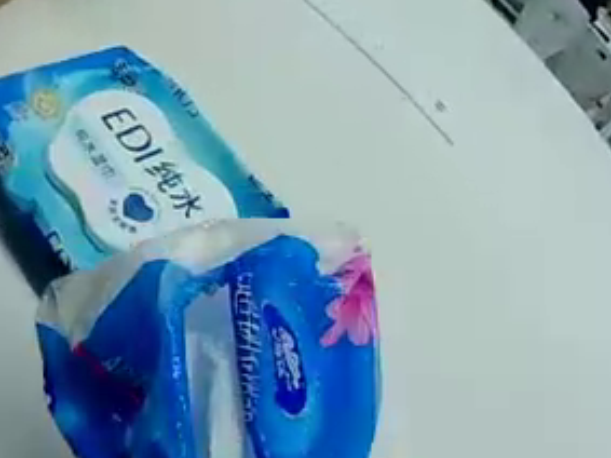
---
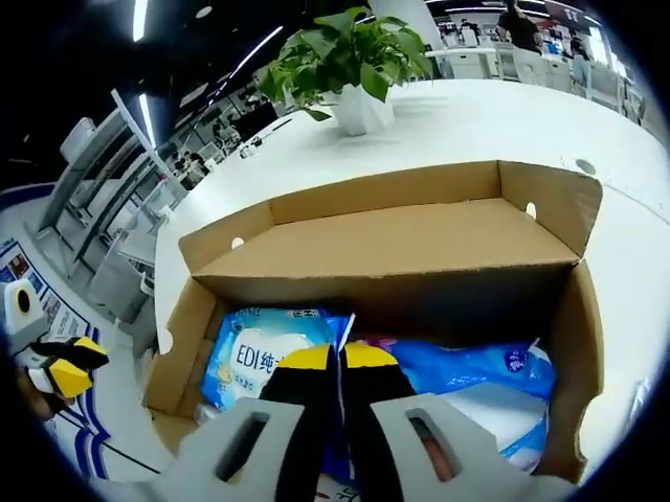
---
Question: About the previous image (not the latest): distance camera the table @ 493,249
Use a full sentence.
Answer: The depth at the table @ 493,249 is 38.6 cm.

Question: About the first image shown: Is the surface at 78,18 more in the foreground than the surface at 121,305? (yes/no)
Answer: no

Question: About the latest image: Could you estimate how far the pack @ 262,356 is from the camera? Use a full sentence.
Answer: The distance between the camera and the pack @ 262,356 comes out to 15.2 cm.

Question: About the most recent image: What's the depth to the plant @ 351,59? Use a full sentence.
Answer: The z-distance from the camera to the plant @ 351,59 is 28.6 cm.

